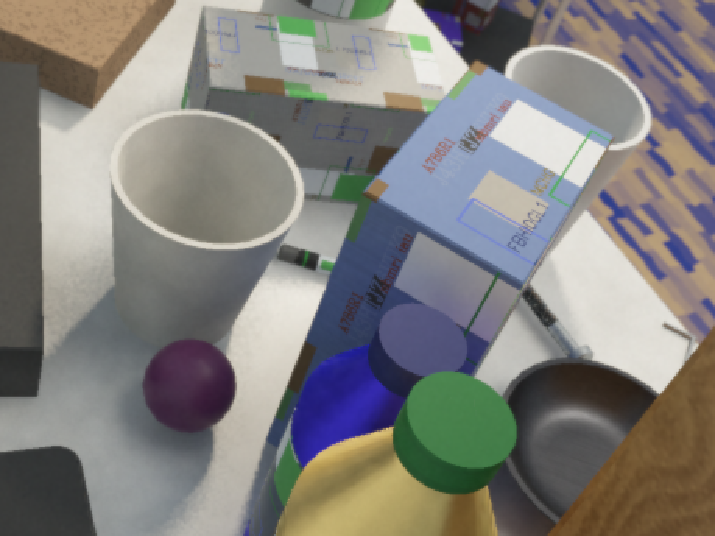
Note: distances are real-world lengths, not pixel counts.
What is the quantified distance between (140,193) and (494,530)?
0.257m

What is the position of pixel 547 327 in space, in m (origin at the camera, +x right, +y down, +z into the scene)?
(0.096, 0.030, 0.604)

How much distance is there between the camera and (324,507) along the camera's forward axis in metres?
0.331

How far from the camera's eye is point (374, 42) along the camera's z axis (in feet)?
2.019

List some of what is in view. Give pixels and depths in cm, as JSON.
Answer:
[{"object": "cup", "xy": [200, 201], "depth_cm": 55.1}, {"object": "box", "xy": [454, 222], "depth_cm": 40.8}, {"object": "ball", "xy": [189, 385], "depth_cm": 48.3}]

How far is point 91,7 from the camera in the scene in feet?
2.094

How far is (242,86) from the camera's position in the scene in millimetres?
563

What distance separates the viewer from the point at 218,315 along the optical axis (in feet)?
1.703

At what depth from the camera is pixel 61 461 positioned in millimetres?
474

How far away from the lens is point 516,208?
422mm

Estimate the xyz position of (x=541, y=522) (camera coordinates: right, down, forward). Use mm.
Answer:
(82, 114, 531)

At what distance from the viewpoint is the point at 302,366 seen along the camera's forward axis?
0.476m
